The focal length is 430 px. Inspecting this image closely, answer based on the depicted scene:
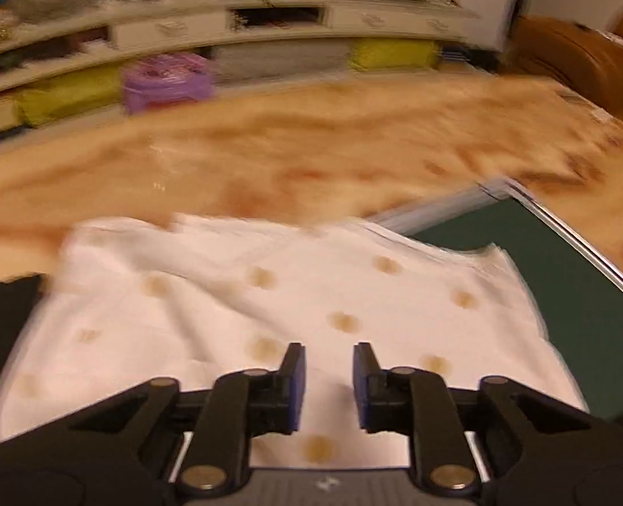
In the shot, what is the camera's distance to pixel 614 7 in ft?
7.288

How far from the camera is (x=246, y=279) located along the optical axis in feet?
0.825

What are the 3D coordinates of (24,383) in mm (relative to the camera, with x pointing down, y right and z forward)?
(58, -128, 152)

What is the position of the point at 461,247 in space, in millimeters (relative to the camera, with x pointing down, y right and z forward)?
(-4, 110, 303)

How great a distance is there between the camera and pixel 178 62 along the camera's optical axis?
1.112 metres

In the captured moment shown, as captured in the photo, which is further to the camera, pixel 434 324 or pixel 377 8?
pixel 377 8

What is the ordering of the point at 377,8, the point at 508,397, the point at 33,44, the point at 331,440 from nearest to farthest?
the point at 508,397 → the point at 331,440 → the point at 33,44 → the point at 377,8

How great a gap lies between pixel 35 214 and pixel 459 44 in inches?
96.40

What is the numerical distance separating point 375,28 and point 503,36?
151.0cm

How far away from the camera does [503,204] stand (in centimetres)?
35.4

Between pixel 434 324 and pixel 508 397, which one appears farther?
pixel 434 324

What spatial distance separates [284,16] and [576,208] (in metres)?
1.647

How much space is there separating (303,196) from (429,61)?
213.5 cm

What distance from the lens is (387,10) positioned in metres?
1.777

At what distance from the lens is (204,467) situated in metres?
0.062

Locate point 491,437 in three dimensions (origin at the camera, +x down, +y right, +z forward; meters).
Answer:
(0.039, 0.037, 0.077)

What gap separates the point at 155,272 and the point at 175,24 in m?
1.524

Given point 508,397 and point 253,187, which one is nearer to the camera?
point 508,397

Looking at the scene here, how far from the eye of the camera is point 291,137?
427 millimetres

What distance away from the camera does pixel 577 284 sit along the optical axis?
0.281 m

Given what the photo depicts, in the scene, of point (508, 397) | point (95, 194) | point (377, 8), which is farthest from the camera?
point (377, 8)

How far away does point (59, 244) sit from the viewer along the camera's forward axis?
28.3 cm

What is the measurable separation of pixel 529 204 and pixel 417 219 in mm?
127
